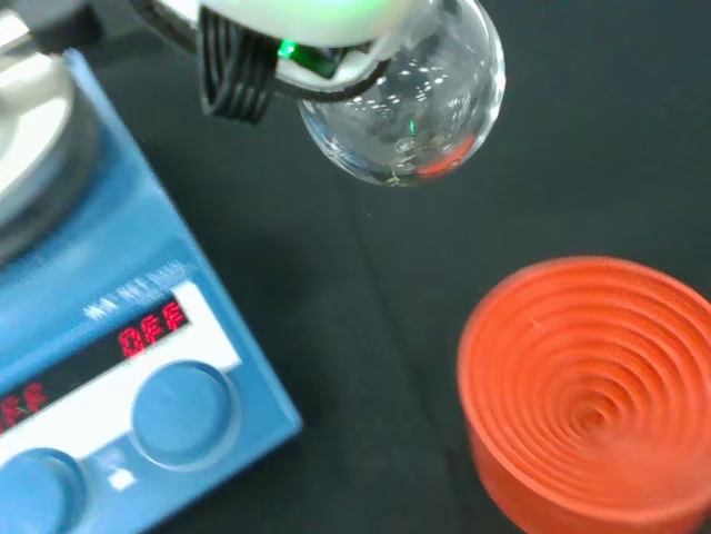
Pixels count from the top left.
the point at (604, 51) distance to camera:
13.9 inches
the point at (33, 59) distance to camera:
12.2 inches
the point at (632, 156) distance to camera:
12.5 inches
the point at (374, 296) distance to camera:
11.8 inches
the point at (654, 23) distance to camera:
14.2 inches
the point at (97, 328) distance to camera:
10.7 inches
